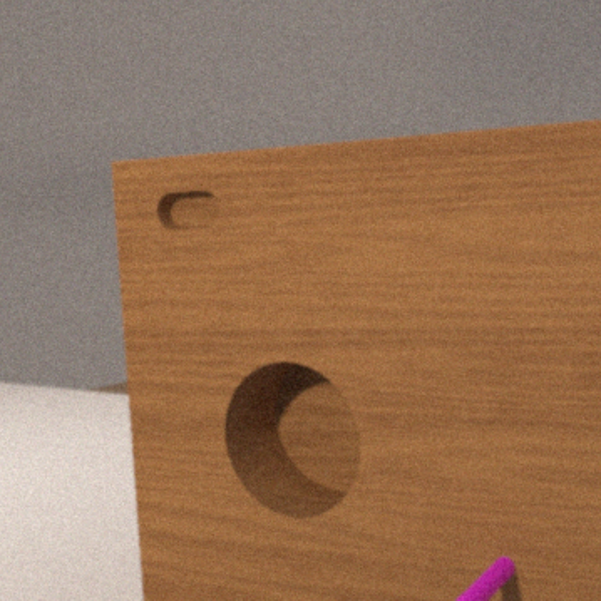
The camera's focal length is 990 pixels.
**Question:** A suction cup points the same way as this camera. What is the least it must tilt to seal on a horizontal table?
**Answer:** 85°

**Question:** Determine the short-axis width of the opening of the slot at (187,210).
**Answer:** 1 centimeter

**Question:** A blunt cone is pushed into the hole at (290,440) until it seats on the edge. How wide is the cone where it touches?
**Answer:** 4 centimeters

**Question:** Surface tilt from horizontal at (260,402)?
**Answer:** 73°

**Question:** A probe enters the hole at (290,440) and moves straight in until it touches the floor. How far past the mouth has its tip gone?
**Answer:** 3 centimeters

